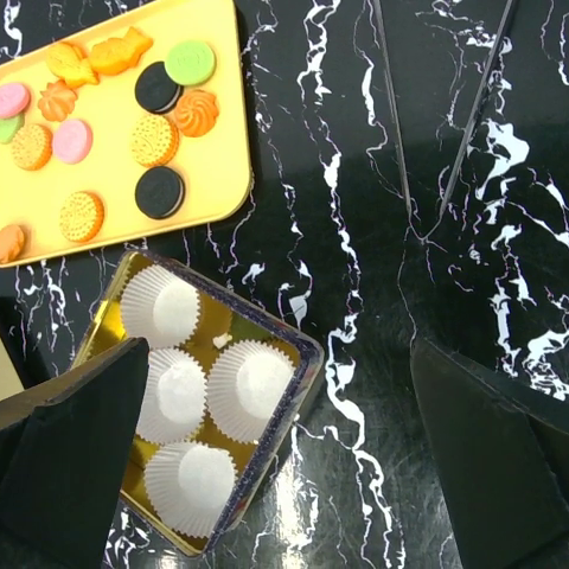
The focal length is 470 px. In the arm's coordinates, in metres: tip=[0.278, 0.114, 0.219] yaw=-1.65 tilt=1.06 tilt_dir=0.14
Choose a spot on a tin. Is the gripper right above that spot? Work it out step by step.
Tin: pixel (291, 403)
Where the gripper would land: (384, 355)
Error right in the image ~ -0.057 m
Error up in the image ~ -0.033 m
Image right, in the arm's axes = (cos(yaw), sin(yaw)) = (cos(-1.65), sin(-1.65)) = (-0.079, -0.997)
Image up, in the arm's axes = (-sin(yaw), cos(yaw)) = (0.997, -0.079)
Move = error right * image right + error up * image up = -0.057 * (-0.079, -0.997) + (-0.033) * (0.997, -0.079) = (-0.028, 0.059) m
Goal = tip + move = (0.278, 0.114) + (-0.028, 0.059) = (0.250, 0.173) m
Length of the move = sqrt((-0.028)**2 + 0.059**2) = 0.065 m
Lined up (within 0.02 m)? 0.065 >= 0.02, so no
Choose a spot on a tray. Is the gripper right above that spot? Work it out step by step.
Tray: pixel (213, 178)
Where the gripper would land: (384, 355)
Error right in the image ~ -0.137 m
Error up in the image ~ 0.152 m
Image right, in the arm's axes = (cos(yaw), sin(yaw)) = (cos(-1.65), sin(-1.65)) = (-0.079, -0.997)
Image up, in the arm's axes = (-sin(yaw), cos(yaw)) = (0.997, -0.079)
Move = error right * image right + error up * image up = -0.137 * (-0.079, -0.997) + 0.152 * (0.997, -0.079) = (0.162, 0.125) m
Goal = tip + move = (0.278, 0.114) + (0.162, 0.125) = (0.440, 0.239) m
Length of the move = sqrt(0.162**2 + 0.125**2) = 0.205 m
Lined up (within 0.02 m)? 0.205 >= 0.02, so no
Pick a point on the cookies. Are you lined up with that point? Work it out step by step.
Cookies: pixel (153, 139)
Where the gripper would land: (384, 355)
Error right in the image ~ -0.192 m
Error up in the image ~ 0.191 m
Image right, in the arm's axes = (cos(yaw), sin(yaw)) = (cos(-1.65), sin(-1.65)) = (-0.079, -0.997)
Image up, in the arm's axes = (-sin(yaw), cos(yaw)) = (0.997, -0.079)
Move = error right * image right + error up * image up = -0.192 * (-0.079, -0.997) + 0.191 * (0.997, -0.079) = (0.206, 0.176) m
Goal = tip + move = (0.278, 0.114) + (0.206, 0.176) = (0.484, 0.290) m
Length of the move = sqrt(0.206**2 + 0.176**2) = 0.271 m
Lined up (within 0.02 m)? 0.271 >= 0.02, so no
